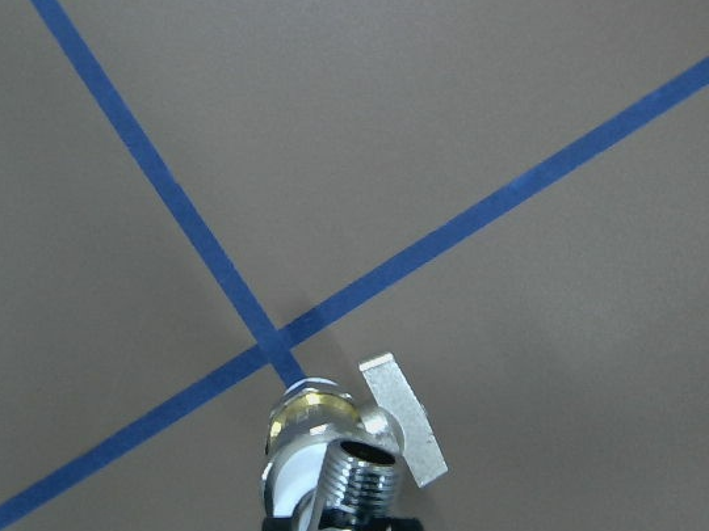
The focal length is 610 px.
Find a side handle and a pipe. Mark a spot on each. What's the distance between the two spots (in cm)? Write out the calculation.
Side handle: at (406, 439), depth ≈ 20.7 cm
Pipe: at (366, 479), depth ≈ 14.6 cm
Offset in the image plane ≈ 2.4 cm
Depth offset = 20.7 − 14.6 = 6.1 cm
Straight-line distance = √(offset in the image plane² + depth offset²) = √(2.4² + 6.1²) = 6.6 cm
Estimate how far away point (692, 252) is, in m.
0.253
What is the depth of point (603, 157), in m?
0.253
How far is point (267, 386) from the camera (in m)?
0.262
